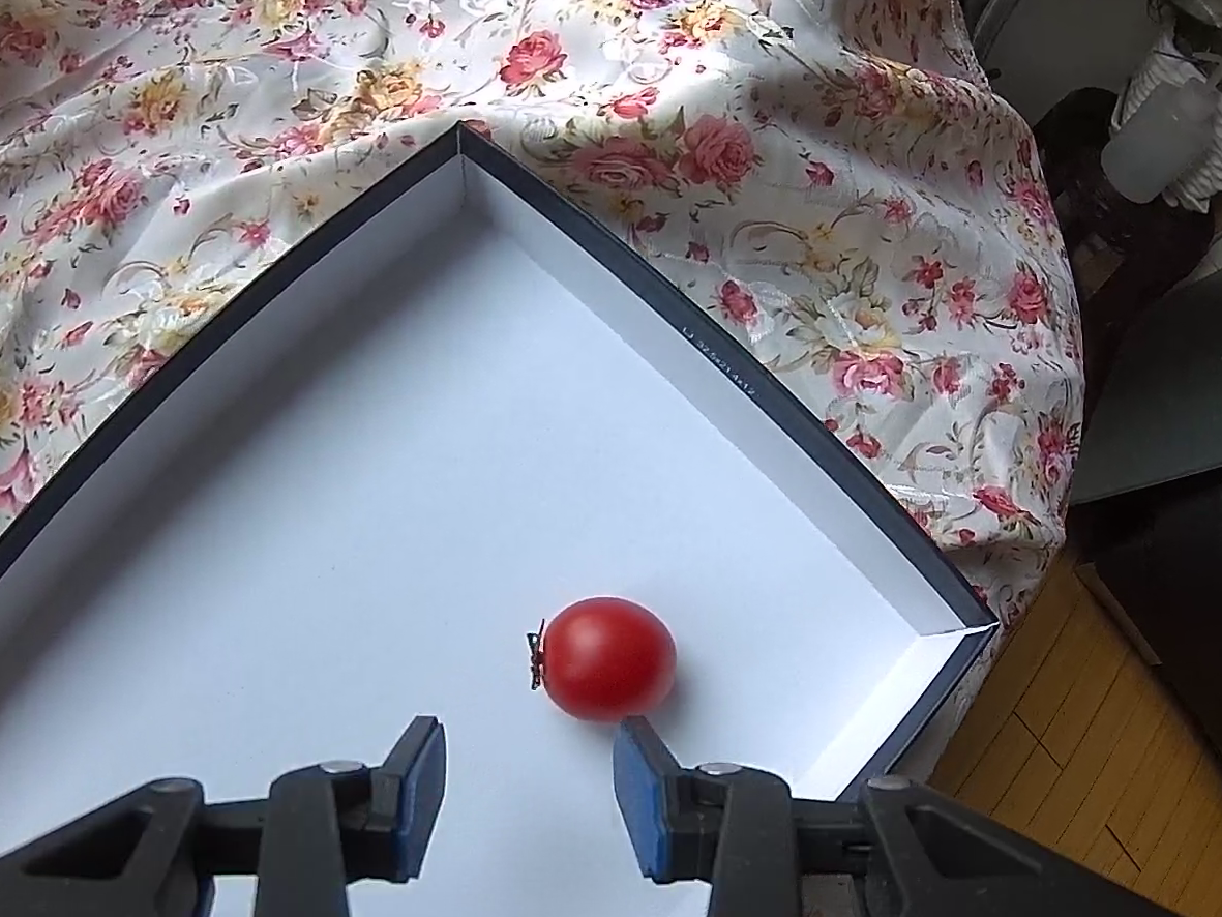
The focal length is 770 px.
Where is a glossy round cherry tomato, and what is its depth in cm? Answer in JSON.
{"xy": [608, 659], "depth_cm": 19.5}
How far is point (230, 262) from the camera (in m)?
0.25
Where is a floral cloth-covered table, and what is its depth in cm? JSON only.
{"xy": [200, 76], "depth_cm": 25.2}
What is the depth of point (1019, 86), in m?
0.51
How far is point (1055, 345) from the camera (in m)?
0.26
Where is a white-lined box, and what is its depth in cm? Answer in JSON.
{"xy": [346, 479], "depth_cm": 23.0}
